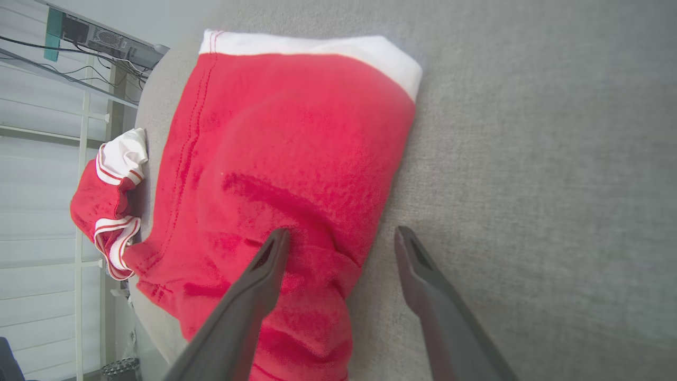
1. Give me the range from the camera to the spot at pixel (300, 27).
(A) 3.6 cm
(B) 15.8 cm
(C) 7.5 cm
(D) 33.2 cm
B
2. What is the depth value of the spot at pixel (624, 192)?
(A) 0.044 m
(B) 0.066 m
B
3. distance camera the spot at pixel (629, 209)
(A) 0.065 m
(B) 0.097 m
A
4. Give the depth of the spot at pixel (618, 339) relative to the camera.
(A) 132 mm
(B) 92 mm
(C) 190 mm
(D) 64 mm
D
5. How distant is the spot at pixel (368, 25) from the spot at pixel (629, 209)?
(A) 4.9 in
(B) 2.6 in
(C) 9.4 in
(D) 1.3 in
A
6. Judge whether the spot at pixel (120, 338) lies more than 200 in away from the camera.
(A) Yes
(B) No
B
